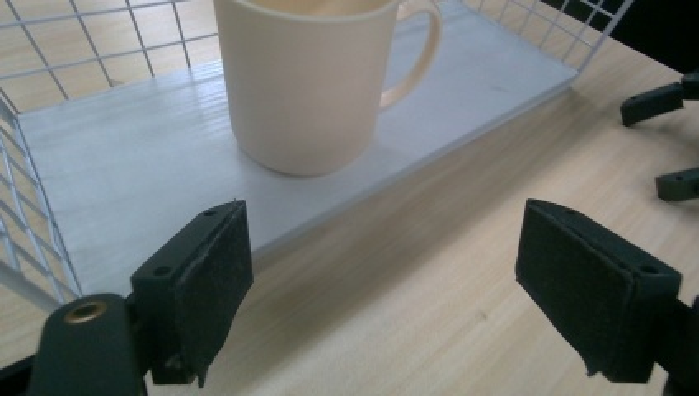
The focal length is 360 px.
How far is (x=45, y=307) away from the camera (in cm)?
11.6

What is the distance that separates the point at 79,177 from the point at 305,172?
11.6 centimetres

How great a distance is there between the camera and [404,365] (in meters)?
0.163

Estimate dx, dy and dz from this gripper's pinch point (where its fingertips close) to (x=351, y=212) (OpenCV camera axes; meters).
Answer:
(-0.008, 0.001, 0.098)

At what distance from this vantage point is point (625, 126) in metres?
0.305

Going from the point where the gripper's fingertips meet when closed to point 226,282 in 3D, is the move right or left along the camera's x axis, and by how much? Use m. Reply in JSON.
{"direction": "left", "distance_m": 0.038}

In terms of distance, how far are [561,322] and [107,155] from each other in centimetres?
21.9

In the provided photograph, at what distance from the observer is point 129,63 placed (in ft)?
0.866

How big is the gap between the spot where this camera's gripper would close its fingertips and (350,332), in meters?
0.079

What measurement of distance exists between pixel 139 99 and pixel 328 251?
0.155 meters

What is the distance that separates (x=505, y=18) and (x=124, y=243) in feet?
1.391

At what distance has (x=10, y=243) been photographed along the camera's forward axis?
0.363 ft

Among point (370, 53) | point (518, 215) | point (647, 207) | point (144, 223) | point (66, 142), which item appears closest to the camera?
point (370, 53)

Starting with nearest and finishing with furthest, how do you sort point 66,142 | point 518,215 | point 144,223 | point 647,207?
point 144,223 < point 66,142 < point 518,215 < point 647,207

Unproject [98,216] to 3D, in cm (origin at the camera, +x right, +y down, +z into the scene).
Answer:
(-12.1, 0.9, 17.1)

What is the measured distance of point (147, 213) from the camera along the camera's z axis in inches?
6.92

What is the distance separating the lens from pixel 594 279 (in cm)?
7.1

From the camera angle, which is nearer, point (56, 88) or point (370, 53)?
point (370, 53)

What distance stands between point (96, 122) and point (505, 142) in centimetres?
27.3

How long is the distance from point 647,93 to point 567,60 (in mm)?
96

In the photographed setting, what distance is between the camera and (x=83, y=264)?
0.156 metres

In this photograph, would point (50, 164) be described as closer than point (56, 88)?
Yes

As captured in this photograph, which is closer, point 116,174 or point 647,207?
point 116,174

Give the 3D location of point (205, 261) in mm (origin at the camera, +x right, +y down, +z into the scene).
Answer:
(-30, 13, 73)

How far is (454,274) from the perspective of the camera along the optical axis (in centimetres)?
19.5

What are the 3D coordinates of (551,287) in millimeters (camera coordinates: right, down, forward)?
(48, 21, 84)

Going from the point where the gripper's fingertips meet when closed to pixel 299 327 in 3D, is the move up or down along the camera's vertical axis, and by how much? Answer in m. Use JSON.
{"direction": "down", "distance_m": 0.053}
